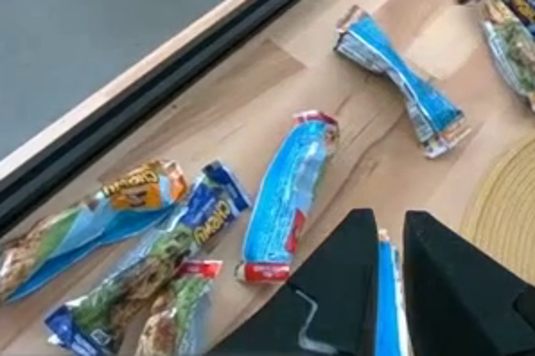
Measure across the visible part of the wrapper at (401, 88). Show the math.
True size: about 13.1 cm
Endpoints: (340, 24), (455, 145)
Size in the image = sqrt((455 - 340)^2 + (145 - 24)^2) = 167 px
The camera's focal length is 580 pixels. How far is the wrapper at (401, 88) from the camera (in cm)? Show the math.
Depth = focal length * true size / size in the image = 580 * 13.1 / 167 = 45.5 cm
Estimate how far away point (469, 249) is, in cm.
8.7
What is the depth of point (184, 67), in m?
0.41
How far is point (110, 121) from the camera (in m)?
0.38
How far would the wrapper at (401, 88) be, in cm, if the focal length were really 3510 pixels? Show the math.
Depth = focal length * true size / size in the image = 3510 * 13.1 / 167 = 275.3 cm
